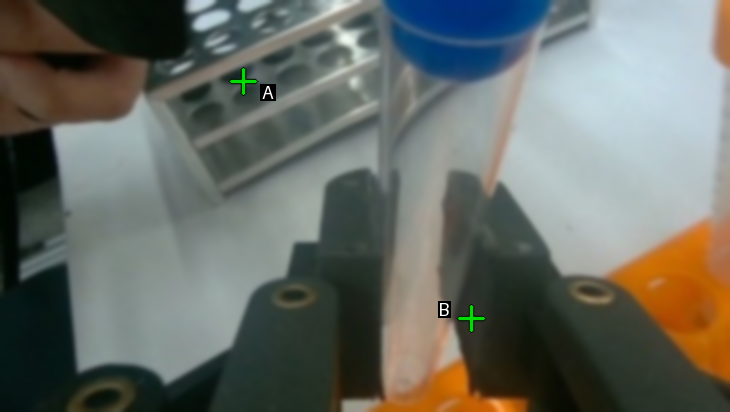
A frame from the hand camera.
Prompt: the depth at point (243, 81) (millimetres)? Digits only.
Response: 270

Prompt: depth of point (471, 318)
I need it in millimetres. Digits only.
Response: 86

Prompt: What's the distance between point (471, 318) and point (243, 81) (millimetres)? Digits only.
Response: 217

